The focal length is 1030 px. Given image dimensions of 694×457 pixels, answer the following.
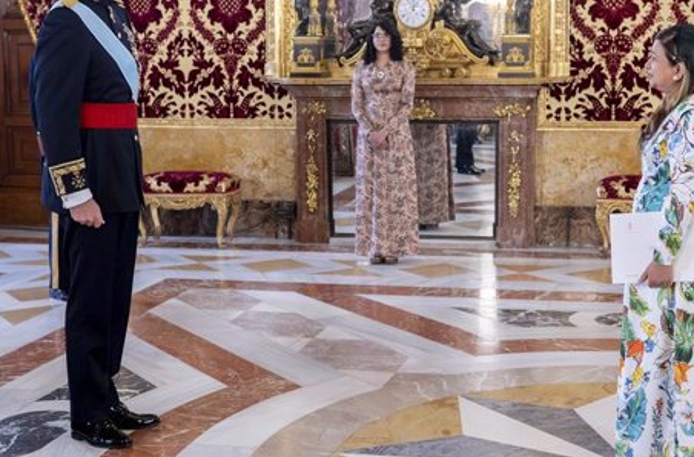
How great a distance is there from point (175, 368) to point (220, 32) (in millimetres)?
4209

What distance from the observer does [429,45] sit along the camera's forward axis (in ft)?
24.3

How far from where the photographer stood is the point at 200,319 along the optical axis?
526 centimetres

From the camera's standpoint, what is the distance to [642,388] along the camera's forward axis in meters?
2.89

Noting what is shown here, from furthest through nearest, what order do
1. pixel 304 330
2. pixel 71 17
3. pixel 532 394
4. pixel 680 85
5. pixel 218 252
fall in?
1. pixel 218 252
2. pixel 304 330
3. pixel 532 394
4. pixel 71 17
5. pixel 680 85

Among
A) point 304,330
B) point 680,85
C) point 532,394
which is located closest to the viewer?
point 680,85

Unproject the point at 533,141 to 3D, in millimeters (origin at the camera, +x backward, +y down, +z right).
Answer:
(-7378, -624, 1342)

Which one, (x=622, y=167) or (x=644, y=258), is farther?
(x=622, y=167)

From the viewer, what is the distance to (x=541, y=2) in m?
7.31

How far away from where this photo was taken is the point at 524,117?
24.1 feet

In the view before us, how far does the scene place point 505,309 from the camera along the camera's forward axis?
5.40m

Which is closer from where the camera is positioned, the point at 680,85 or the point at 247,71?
the point at 680,85

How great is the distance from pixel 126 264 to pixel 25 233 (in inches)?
205

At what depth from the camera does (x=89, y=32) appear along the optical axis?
327cm

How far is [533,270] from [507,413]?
293cm

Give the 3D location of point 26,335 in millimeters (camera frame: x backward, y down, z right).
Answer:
(-5026, 506, -1522)

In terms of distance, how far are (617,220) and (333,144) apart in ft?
17.2

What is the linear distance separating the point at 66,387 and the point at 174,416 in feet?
2.08

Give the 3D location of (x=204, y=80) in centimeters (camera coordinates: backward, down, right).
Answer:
(-813, -116, -111)

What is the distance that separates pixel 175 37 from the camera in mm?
8124

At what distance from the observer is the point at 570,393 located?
12.8 ft

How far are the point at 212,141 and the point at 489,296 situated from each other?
3241mm
